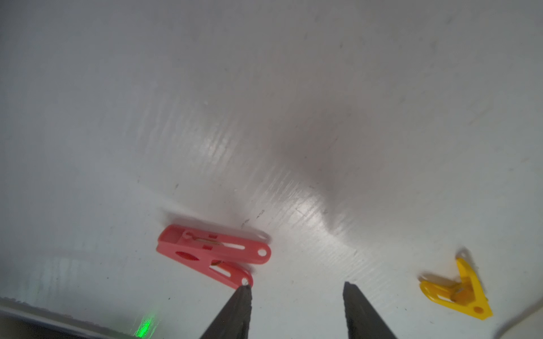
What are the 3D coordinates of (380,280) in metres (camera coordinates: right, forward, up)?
(0.070, 0.129, -0.068)

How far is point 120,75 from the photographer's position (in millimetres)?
75

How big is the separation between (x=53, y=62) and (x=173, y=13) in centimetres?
5.1

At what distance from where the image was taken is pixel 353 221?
0.104 metres

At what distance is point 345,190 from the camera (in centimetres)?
9.6

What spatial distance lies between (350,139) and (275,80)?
0.040m

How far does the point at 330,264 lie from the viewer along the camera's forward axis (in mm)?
120

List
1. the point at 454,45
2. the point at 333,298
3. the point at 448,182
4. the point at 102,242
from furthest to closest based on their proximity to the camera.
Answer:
the point at 333,298 → the point at 102,242 → the point at 448,182 → the point at 454,45

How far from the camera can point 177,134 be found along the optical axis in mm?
86

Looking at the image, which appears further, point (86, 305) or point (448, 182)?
point (86, 305)

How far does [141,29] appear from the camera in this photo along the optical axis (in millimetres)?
68

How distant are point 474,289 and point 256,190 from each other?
6.04 inches

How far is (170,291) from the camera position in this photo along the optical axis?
137mm

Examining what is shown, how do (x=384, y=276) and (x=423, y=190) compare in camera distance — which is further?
(x=384, y=276)

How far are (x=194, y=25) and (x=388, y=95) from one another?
0.077m

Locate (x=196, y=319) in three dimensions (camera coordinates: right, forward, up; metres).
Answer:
(-0.065, 0.152, -0.110)

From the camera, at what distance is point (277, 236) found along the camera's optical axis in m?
0.110
